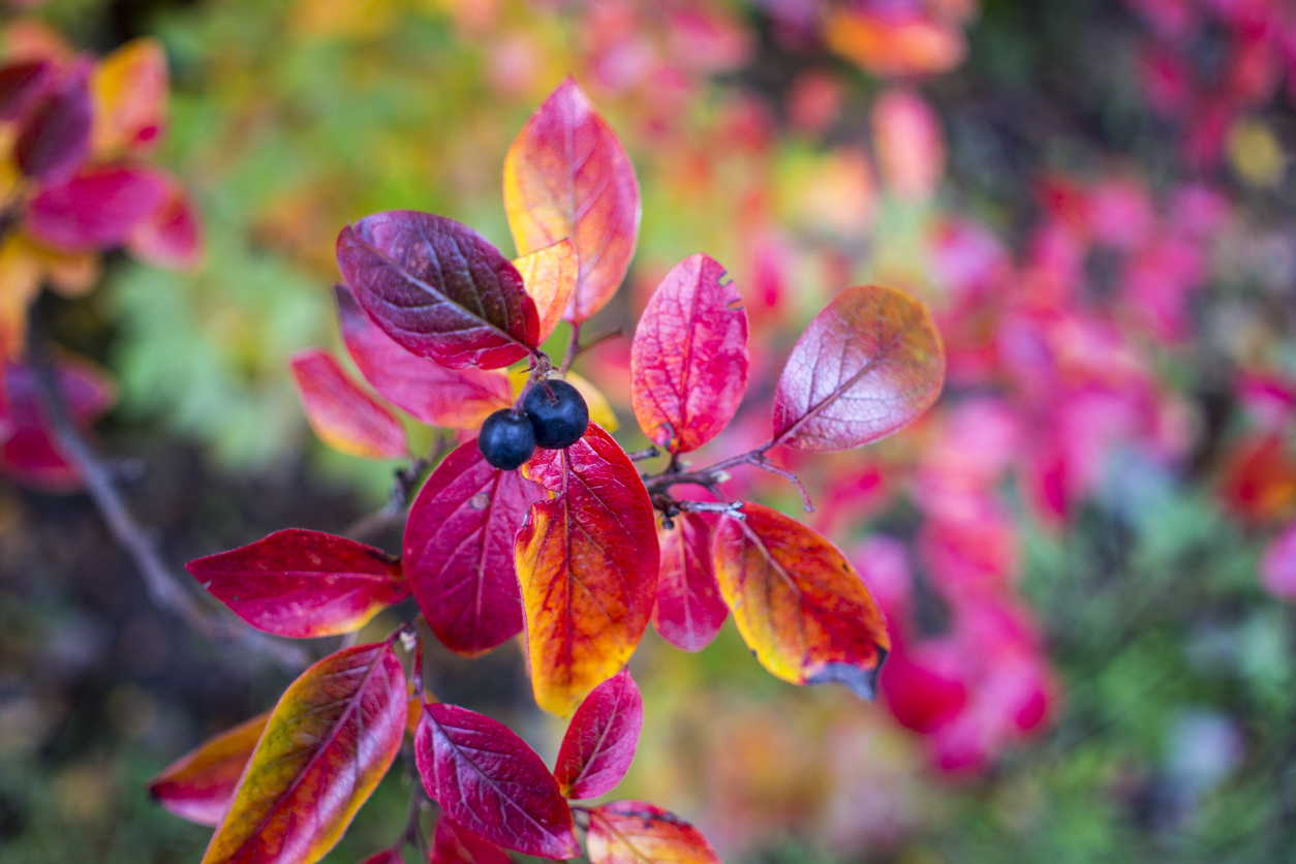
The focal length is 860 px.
Find out if the red leaf at (x=586, y=567) is farther than 90 mm from the camera
True or false?
Answer: True
Looking at this photo, what's the depth of the pink leaf at (x=469, y=550) in mm? Roughly is fine. Leave out the unit.
Answer: 128
the depth at the pair of black berries in mm? Roughly is fine. Leave out the unit.
Answer: 110
Depth to the surface at (x=437, y=572), please. (in mm) Roughly is fine. Leave out the unit.
Answer: 127
Any idea how far the red leaf at (x=586, y=567) is from the pair of black berries at (x=534, y=425) in mm? Roughly is fine. Leave out the unit.
Answer: 22
